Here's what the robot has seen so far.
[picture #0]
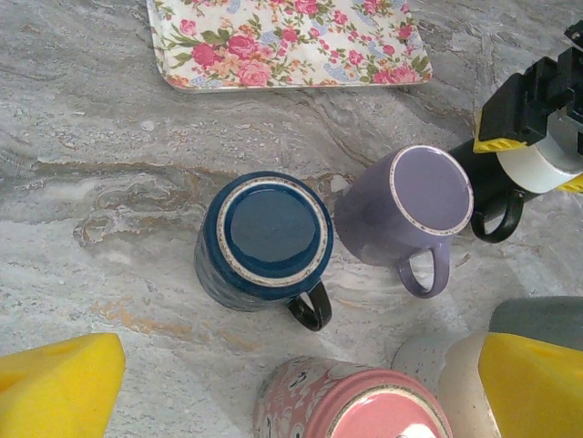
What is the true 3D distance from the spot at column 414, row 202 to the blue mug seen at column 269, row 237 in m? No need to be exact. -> 0.11 m
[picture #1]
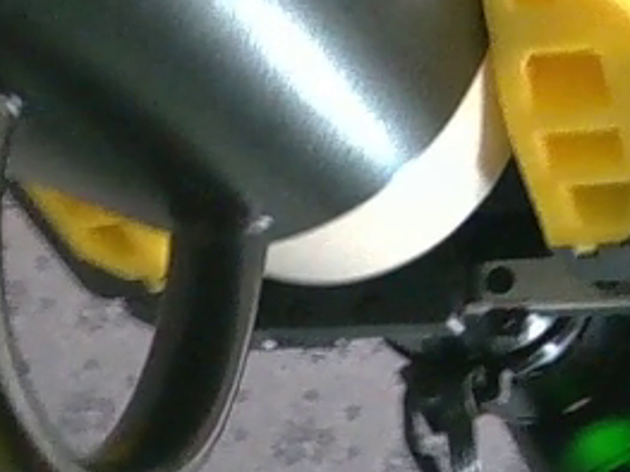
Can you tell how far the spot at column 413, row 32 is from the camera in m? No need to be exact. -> 0.11 m
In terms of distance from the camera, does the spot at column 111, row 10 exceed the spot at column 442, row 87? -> no
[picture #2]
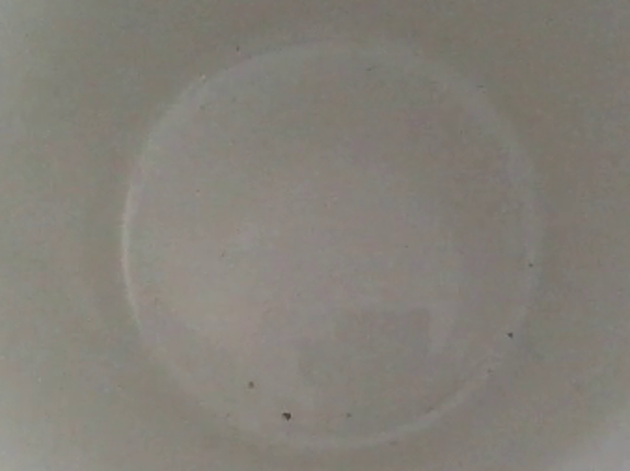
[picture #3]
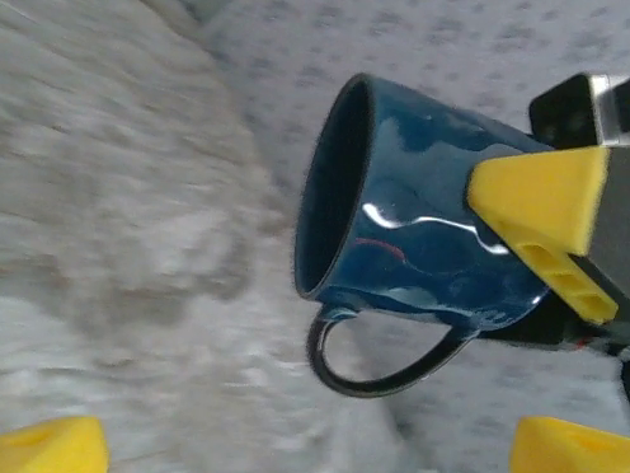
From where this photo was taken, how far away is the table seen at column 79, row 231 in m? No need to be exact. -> 0.40 m
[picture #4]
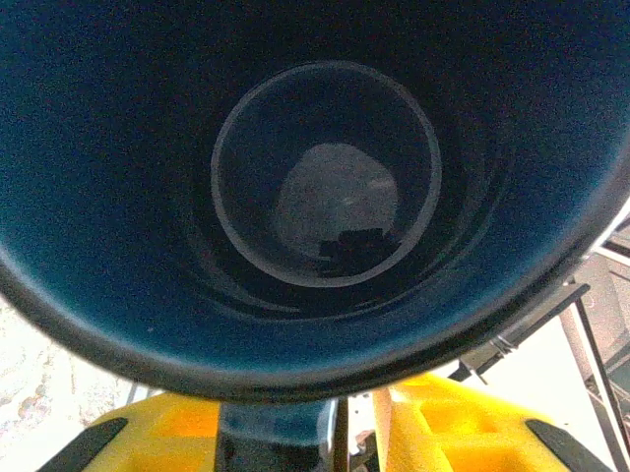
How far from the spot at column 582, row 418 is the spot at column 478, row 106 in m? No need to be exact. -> 4.96 m
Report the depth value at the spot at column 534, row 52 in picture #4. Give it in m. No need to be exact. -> 0.07 m
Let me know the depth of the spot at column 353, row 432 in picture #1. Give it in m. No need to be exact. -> 0.72 m
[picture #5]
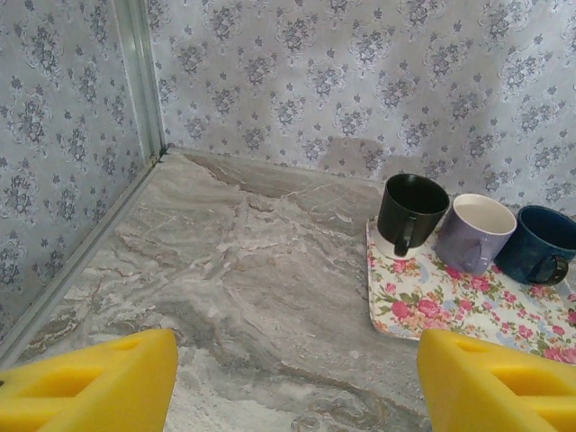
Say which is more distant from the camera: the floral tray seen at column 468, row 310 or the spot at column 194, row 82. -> the spot at column 194, row 82
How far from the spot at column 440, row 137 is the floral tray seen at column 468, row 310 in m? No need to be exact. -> 0.31 m
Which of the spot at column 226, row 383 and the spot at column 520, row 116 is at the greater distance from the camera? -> the spot at column 520, row 116
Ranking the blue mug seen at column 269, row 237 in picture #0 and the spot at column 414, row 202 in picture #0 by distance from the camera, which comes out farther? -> the spot at column 414, row 202 in picture #0
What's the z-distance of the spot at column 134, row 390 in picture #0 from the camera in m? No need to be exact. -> 0.25 m
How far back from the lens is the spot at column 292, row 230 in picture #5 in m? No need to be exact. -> 0.55 m
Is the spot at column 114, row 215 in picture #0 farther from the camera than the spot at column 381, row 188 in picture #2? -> yes
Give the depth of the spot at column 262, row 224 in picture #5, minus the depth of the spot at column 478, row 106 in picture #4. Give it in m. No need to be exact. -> 0.47 m
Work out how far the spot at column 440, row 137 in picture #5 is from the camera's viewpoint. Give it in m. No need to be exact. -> 0.62 m
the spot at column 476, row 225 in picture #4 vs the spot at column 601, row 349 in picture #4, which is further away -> the spot at column 601, row 349 in picture #4
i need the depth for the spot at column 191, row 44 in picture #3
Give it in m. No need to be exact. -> 0.70 m
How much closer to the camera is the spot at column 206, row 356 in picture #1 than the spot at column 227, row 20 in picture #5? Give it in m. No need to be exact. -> 0.44 m
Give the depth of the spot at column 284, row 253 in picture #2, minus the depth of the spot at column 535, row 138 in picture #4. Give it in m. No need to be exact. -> 0.06 m
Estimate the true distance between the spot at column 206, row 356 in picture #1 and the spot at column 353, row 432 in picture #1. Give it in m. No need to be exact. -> 0.64 m
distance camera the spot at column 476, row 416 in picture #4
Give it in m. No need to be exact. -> 0.07 m
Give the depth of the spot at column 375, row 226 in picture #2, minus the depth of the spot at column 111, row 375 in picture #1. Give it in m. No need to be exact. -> -0.60 m
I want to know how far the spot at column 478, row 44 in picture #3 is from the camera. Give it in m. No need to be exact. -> 0.66 m
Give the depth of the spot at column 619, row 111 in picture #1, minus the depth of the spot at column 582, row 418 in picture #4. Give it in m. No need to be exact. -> -3.73 m
